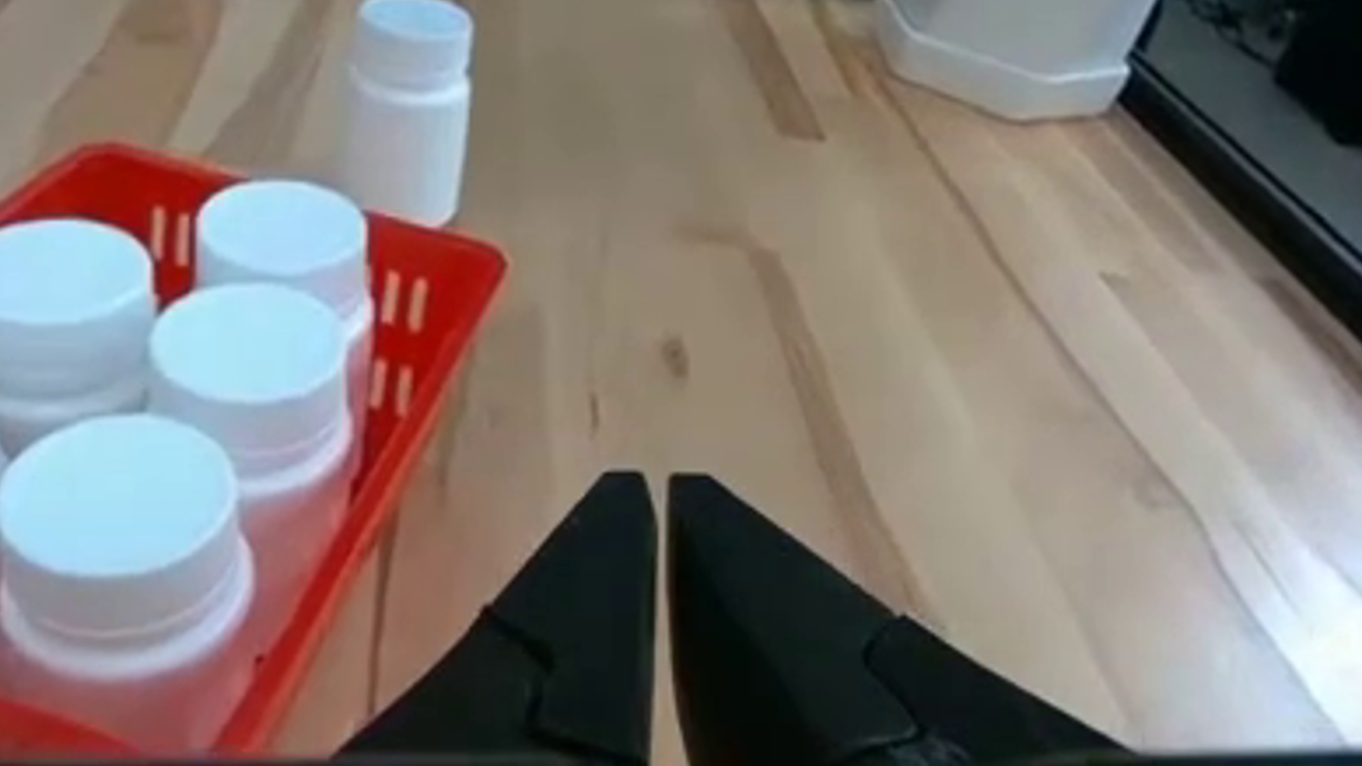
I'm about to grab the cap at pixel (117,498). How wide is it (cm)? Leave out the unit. 3.4
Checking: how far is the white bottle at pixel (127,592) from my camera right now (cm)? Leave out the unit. 16.6
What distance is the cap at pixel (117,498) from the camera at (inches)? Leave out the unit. 7.0
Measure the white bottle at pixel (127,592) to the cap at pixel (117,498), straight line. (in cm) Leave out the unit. 1.7
